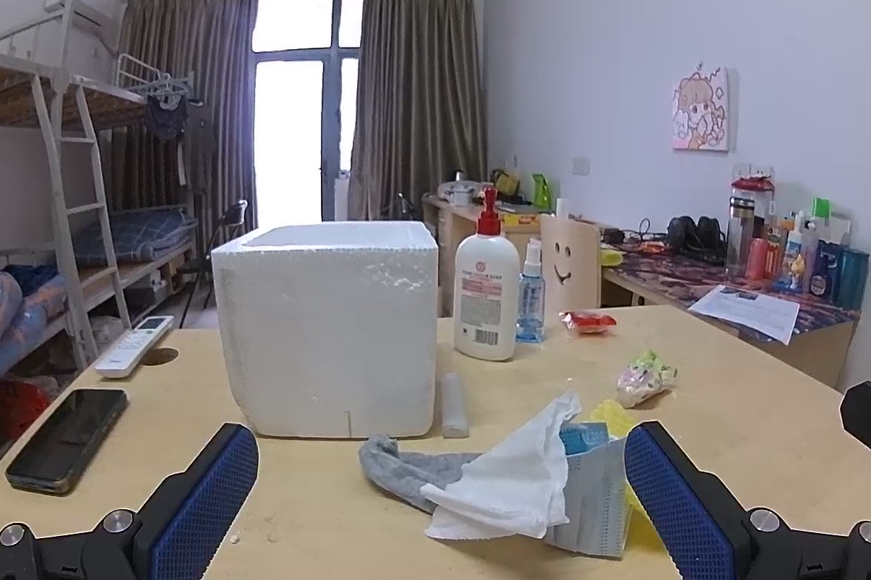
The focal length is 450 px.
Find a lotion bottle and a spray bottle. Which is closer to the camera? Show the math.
Lotion bottle: at (486, 292), depth ≈ 49.1 cm
Spray bottle: at (531, 303), depth ≈ 56.1 cm
Comparison: 49.1 < 56.1
Closer to the camera: lotion bottle
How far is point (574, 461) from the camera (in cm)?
20.3
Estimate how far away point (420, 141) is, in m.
3.53
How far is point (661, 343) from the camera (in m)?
0.57
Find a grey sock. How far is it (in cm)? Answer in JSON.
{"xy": [397, 469], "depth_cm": 28.7}
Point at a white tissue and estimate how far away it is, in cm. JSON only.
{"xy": [509, 487], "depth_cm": 21.0}
